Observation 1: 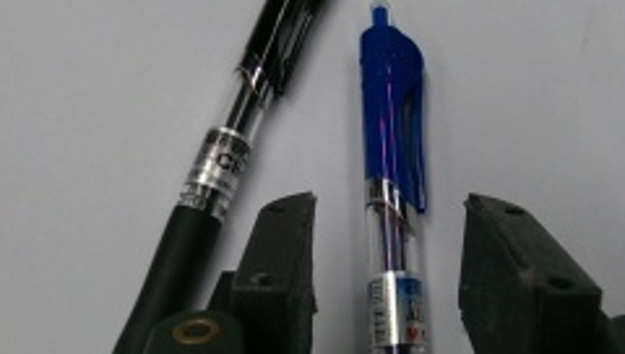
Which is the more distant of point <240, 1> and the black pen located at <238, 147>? point <240, 1>
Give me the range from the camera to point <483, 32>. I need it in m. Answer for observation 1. 0.155
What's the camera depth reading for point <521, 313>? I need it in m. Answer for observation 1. 0.072
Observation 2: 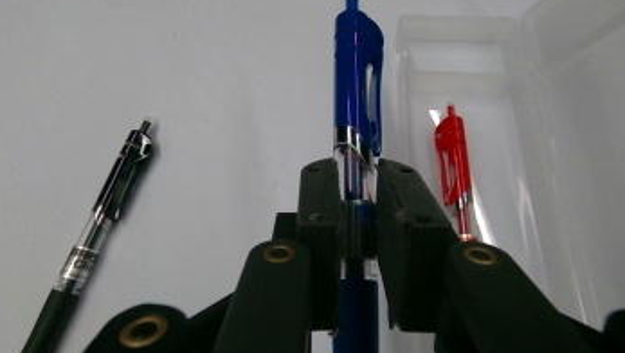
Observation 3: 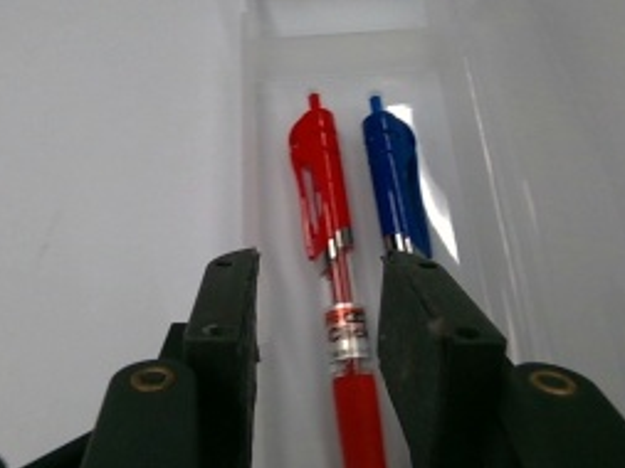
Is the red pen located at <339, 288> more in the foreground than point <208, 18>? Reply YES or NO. YES.
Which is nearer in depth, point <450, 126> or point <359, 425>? point <359, 425>
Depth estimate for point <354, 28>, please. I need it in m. 0.206
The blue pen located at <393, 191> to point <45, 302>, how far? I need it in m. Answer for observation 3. 0.113
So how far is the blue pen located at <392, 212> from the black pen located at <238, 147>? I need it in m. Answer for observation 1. 0.040
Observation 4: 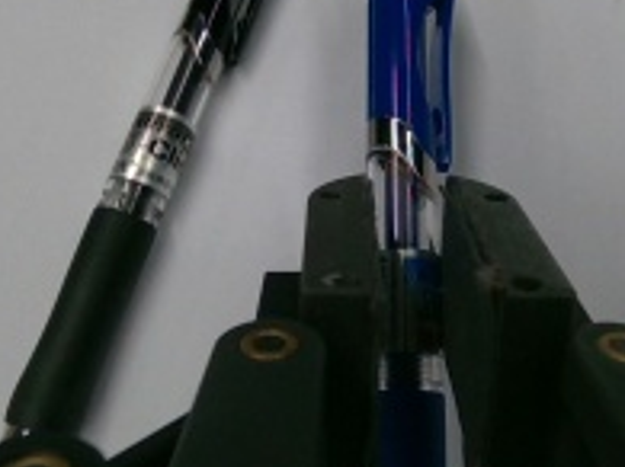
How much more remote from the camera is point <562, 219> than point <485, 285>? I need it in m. 0.053
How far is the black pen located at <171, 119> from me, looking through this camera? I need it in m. 0.130
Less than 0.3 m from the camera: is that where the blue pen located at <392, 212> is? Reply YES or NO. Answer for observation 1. YES.
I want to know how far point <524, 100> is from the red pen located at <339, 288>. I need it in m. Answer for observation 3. 0.099
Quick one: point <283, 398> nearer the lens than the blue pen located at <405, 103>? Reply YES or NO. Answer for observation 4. YES.
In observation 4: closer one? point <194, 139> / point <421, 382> point <421, 382>
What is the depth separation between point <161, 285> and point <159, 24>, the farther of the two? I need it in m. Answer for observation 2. 0.065
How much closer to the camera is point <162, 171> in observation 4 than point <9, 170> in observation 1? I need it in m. 0.021
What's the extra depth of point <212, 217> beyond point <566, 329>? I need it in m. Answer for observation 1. 0.062
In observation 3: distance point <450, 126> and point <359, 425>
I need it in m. 0.105
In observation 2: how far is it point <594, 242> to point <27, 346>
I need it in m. 0.271
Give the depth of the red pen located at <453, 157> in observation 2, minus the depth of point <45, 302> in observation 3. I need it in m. 0.048
